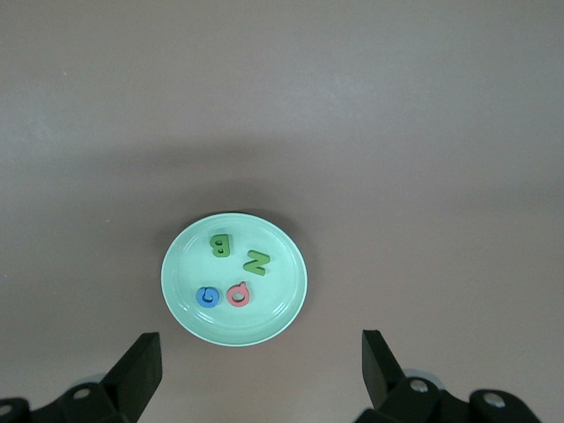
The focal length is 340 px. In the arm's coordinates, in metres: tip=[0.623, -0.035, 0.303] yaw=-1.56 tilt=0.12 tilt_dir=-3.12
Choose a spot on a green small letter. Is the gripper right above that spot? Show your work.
Green small letter: pixel (220, 241)
Going straight down, the gripper lands at: (273, 202)
Error right in the picture ≈ -0.074 m
Error up in the picture ≈ -0.052 m
Picture right, in the arm's axes = (cos(yaw), sin(yaw)) = (cos(-1.56), sin(-1.56)) = (0.011, -1.000)
Picture up, in the arm's axes = (-sin(yaw), cos(yaw)) = (1.000, 0.011)
Move = error right × picture right + error up × picture up = -0.074 × (0.011, -1.000) + (-0.052) × (1.000, 0.011) = (-0.053, 0.073) m
Target = tip + move = (0.623, -0.035) + (-0.053, 0.073) = (0.570, 0.038) m
Distance to move = √((-0.053)² + 0.073²) = 0.090 m
Lined up (within 0.02 m)? 0.090 ≥ 0.02, so no
